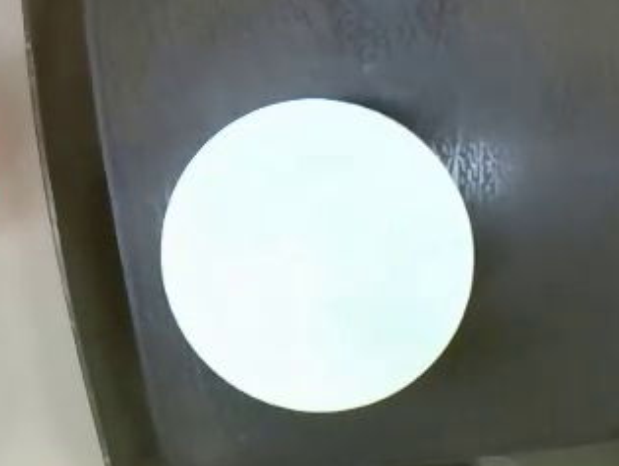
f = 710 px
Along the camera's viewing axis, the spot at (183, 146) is 31.0 centimetres out.
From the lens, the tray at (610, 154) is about 28.7 centimetres away.
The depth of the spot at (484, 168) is 29.4 centimetres.
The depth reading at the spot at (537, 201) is 29.3 centimetres.
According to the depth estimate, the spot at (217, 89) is 30.5 centimetres from the camera.
